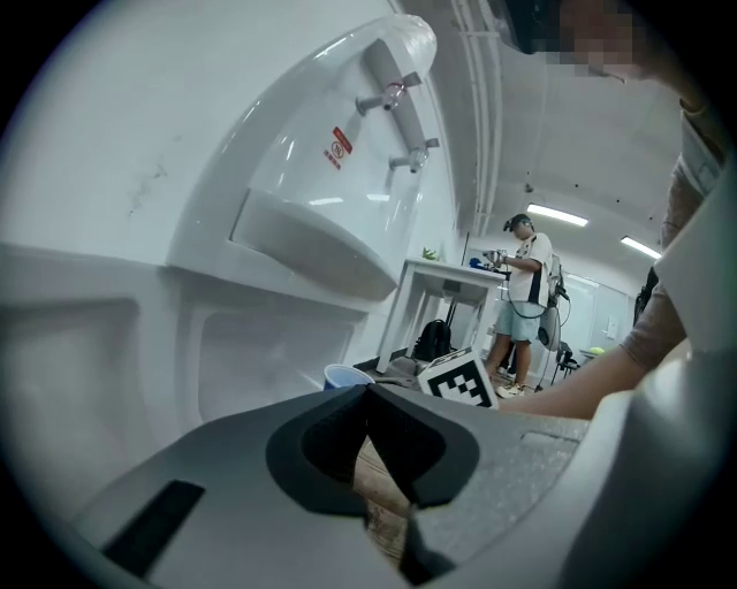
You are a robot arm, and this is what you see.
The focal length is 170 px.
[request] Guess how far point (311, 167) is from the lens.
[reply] 13.9 cm
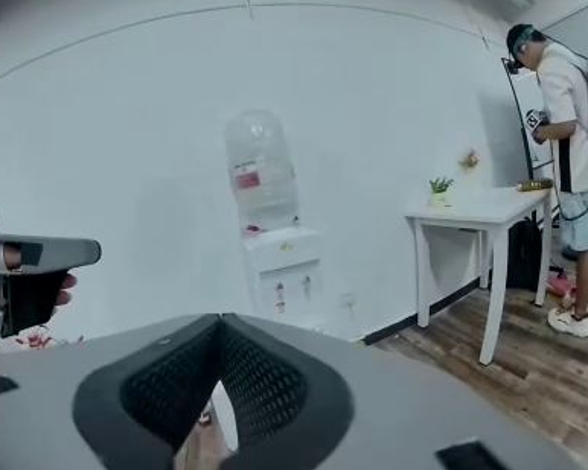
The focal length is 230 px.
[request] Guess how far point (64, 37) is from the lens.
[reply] 59.3 cm
